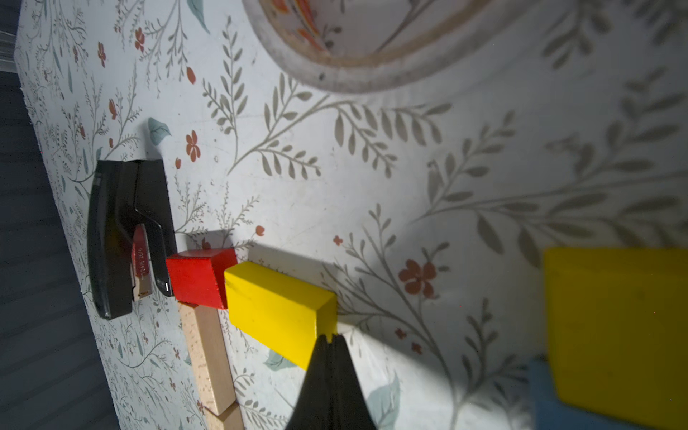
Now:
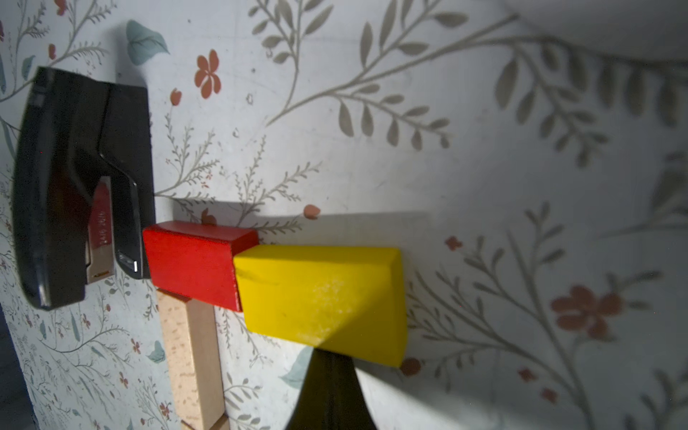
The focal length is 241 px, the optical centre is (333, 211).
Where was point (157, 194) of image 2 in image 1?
[176, 231]
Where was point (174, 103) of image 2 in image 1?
[178, 167]
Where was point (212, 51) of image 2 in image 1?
[192, 131]
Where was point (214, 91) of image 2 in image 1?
[197, 156]
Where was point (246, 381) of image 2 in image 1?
[245, 370]
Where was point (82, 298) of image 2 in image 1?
[131, 310]
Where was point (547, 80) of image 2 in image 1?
[358, 125]
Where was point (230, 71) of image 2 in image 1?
[204, 142]
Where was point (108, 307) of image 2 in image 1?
[157, 324]
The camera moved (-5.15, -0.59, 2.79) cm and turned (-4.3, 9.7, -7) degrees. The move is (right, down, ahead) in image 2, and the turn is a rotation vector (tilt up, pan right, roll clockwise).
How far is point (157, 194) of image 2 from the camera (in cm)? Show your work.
Same point in image 1: (176, 231)
Lens distortion: small
Corrected for the turn = (176, 231) rotated by (4.3, -9.7, 7) degrees = (110, 190)
Shift in x = 110 - 157 = -47 px
Pixels from centre = 110 - 333 = -223 px
Depth = (focal length · move right - pixels from centre · move ahead) / shift = (241 · (-5.15) - (-223) · 2.79) / (-47) = (-1241.15 - (-622.17)) / (-47) = -618.98 / (-47) = 13.2 cm
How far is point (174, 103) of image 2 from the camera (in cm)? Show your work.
Same point in image 1: (178, 167)
Lens distortion: small, but non-square pixels can throw off triangulation
Estimated depth ≈ 11.2 cm
